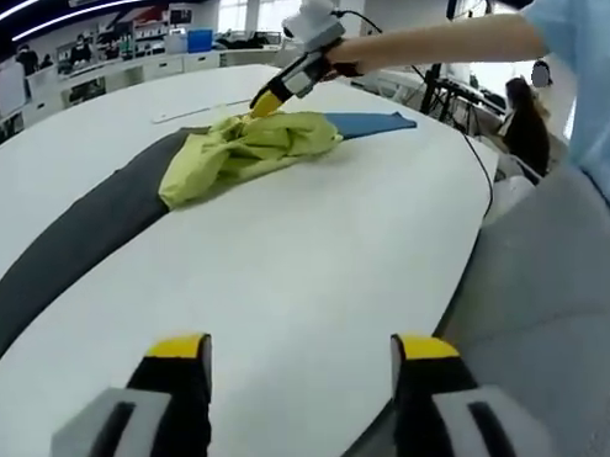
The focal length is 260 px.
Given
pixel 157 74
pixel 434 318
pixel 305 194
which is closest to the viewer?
pixel 434 318

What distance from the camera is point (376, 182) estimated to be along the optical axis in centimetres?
34.0

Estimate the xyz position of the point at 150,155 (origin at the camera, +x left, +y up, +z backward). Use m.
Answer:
(0.224, 0.106, -0.321)

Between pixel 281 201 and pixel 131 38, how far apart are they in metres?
5.66

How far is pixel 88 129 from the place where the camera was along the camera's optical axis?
414 millimetres

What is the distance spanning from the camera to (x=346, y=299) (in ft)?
0.65

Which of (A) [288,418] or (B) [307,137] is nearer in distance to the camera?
(A) [288,418]

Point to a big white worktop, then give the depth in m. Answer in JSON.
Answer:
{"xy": [300, 259], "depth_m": 0.225}

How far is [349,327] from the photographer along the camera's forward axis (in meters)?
0.18

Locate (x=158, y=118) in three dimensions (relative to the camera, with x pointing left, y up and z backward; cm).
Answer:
(30.8, 23.2, -45.0)

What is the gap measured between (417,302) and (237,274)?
0.15m

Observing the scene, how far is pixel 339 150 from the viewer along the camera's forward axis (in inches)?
15.74

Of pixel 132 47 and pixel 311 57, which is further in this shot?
pixel 132 47

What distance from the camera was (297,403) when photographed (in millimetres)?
136

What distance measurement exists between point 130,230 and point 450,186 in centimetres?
44.4

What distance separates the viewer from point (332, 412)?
133 millimetres

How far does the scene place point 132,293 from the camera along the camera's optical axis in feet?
0.56

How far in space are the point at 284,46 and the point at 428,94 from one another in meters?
2.29
